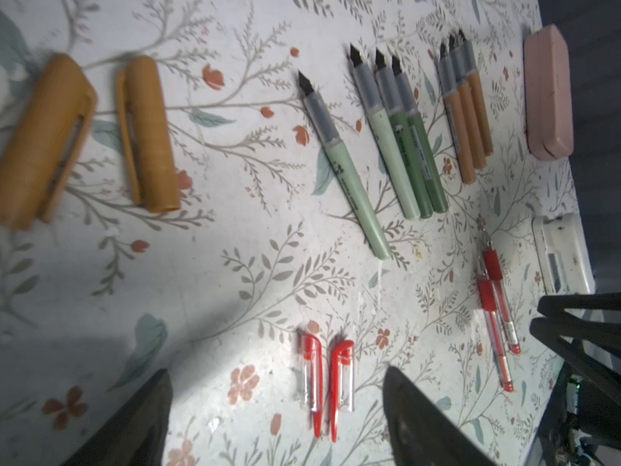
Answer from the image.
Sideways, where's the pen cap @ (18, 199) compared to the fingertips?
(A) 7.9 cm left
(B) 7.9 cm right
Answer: (A)
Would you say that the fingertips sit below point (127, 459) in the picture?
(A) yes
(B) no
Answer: (B)
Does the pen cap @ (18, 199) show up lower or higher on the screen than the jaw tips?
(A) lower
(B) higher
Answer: (B)
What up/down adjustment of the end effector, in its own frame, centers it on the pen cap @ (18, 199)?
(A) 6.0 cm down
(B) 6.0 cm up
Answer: (B)
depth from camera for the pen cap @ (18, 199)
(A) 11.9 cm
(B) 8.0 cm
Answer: (B)
